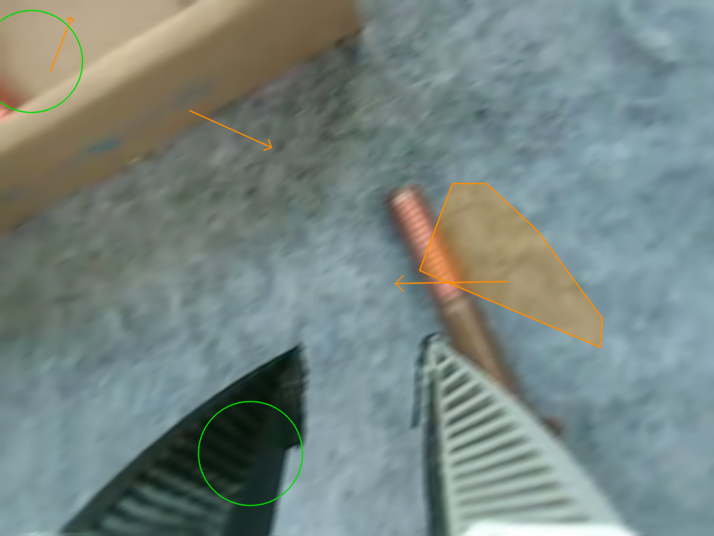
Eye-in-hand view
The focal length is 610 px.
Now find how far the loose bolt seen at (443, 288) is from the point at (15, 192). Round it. about 0.10 meters
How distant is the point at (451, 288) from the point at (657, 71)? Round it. about 0.07 meters
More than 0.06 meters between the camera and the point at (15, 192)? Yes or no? yes
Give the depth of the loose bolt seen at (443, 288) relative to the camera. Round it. about 0.15 meters
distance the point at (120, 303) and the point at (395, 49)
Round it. about 0.10 meters
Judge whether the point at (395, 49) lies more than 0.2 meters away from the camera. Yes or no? no
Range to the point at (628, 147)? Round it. about 0.14 meters
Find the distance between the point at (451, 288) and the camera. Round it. about 0.15 meters
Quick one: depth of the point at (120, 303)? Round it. about 0.16 meters
